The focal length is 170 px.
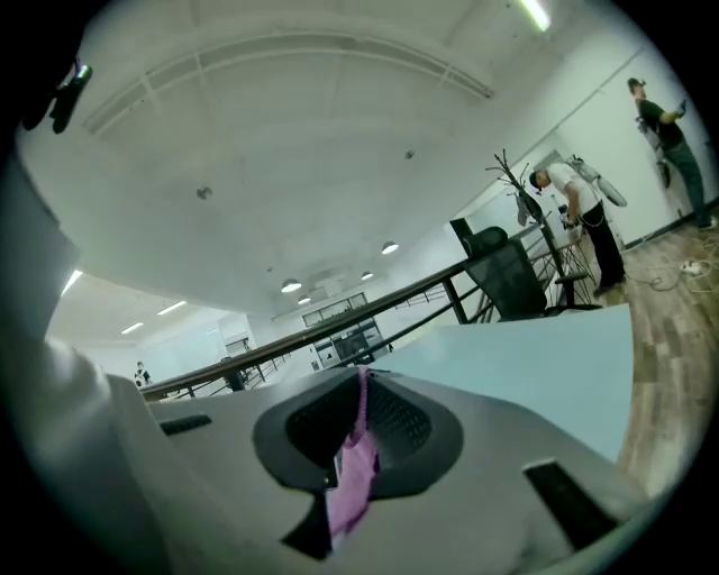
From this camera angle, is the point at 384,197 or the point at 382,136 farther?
the point at 384,197

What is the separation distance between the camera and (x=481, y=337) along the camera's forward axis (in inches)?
19.78

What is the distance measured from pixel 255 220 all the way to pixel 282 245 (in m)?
1.084

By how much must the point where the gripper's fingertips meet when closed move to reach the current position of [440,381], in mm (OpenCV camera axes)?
(219, 203, 280)

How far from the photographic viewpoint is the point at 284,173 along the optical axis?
2.458 m

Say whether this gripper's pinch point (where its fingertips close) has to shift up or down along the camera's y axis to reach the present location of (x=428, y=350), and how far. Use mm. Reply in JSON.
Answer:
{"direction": "down", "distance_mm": 213}

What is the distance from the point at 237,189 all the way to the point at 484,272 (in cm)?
346.7

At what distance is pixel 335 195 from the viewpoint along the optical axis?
3370 mm

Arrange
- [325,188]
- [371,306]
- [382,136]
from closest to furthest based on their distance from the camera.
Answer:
[371,306]
[382,136]
[325,188]

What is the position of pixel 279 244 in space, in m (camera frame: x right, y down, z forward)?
(-2.019, -0.992, 3.925)

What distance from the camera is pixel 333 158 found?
2585mm

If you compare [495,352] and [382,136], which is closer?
[495,352]

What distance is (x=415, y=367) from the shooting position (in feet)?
1.758

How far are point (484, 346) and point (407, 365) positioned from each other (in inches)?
10.84

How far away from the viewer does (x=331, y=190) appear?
10.530ft

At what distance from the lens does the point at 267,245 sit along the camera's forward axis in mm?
3766

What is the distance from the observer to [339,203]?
361.1cm

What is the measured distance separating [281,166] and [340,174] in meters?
1.130

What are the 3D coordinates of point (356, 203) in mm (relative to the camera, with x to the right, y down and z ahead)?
(-89, -1915, 3814)

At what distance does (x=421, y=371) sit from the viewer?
489 mm

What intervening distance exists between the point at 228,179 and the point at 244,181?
0.260 meters

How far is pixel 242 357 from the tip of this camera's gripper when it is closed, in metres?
0.888

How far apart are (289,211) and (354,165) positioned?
5.254 feet

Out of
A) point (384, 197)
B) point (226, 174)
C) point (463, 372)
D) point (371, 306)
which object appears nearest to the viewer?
point (463, 372)

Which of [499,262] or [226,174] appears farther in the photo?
[226,174]

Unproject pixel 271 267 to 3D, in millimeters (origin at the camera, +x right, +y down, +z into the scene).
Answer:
(-2574, -471, 4561)

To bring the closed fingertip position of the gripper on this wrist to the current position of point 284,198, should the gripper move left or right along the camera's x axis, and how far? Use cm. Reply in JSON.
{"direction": "left", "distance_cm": 144.5}
